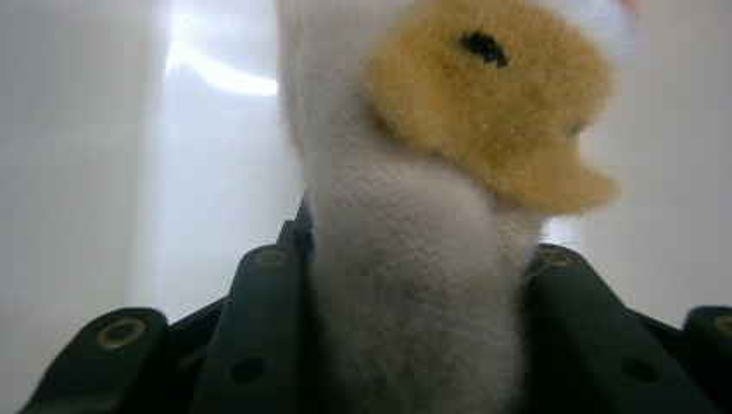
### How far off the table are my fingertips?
The tips are 1.9 in up.

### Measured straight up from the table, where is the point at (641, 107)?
It's 0.0 in up.

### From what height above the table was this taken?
The camera is at 6.2 in.

